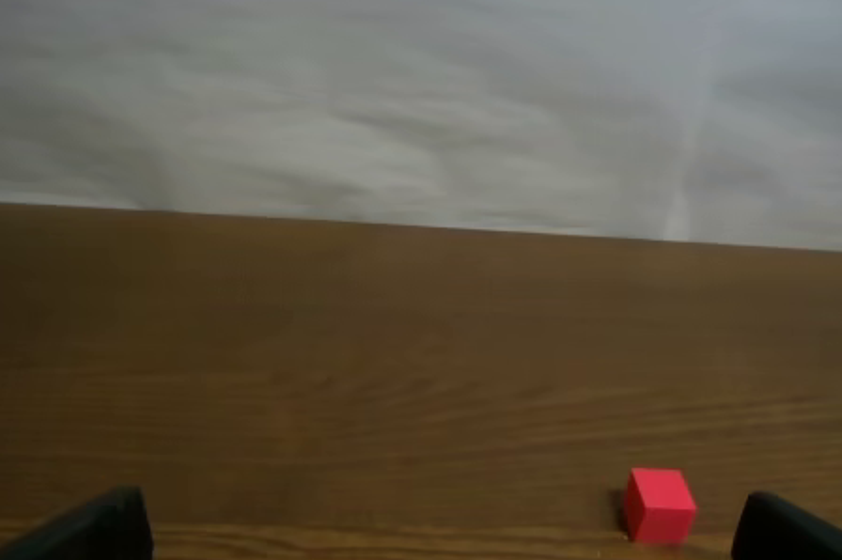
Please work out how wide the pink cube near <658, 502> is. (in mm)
Looks like 34 mm.
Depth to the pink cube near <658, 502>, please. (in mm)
Somewhere near 301 mm.
